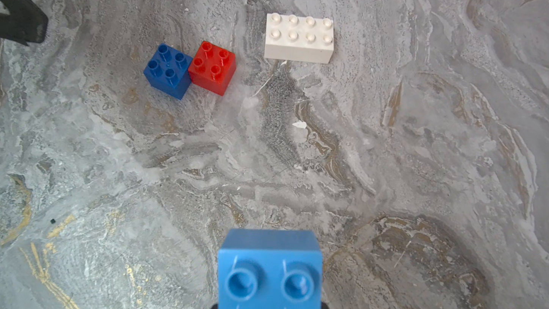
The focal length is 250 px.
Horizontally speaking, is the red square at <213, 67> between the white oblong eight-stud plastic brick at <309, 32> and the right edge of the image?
no
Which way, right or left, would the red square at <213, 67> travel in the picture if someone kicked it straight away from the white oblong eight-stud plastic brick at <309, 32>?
left
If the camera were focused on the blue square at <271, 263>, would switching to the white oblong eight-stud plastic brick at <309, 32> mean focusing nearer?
no
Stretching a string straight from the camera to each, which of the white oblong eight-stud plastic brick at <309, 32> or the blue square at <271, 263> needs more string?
the white oblong eight-stud plastic brick
